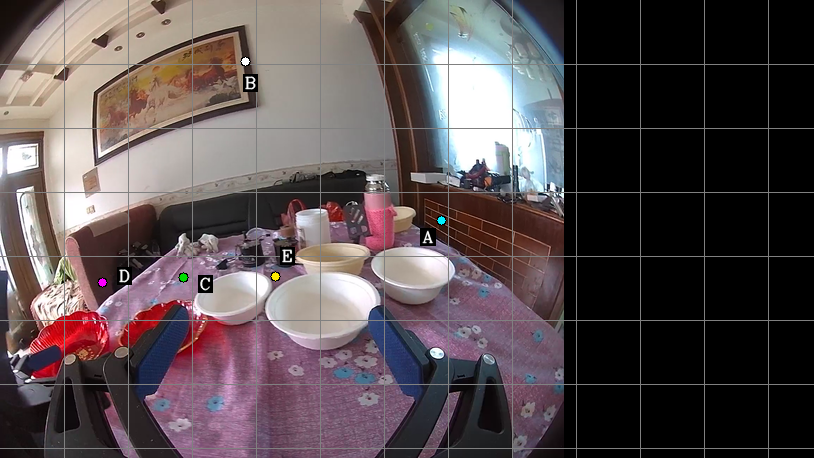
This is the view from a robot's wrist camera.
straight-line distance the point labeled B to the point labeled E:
198.0 centimetres
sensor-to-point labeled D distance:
109.1 centimetres
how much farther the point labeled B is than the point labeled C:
88.1 centimetres
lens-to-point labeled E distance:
47.7 centimetres
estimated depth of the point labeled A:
101.4 centimetres
